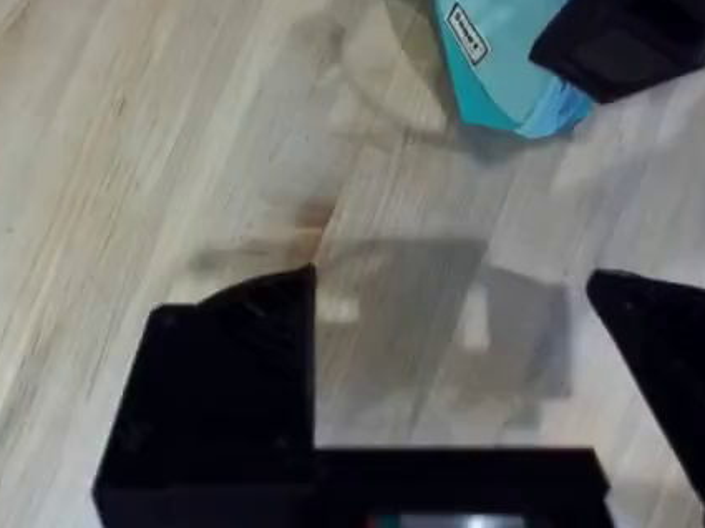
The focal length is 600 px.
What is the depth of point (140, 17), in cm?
38.0
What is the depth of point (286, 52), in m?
0.37
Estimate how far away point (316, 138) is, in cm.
36.7
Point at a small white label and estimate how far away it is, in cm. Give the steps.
Location: (471, 40)
Opposite edges: (451, 11), (483, 58)
Size in pixels = √((483 − 451)² + (58 − 11)²) = 57 px
Real size ≈ 3.2 cm
Distance from the camera = focal length × real size / size in pixels = 600 × 3.2 / 57 = 33.7 cm
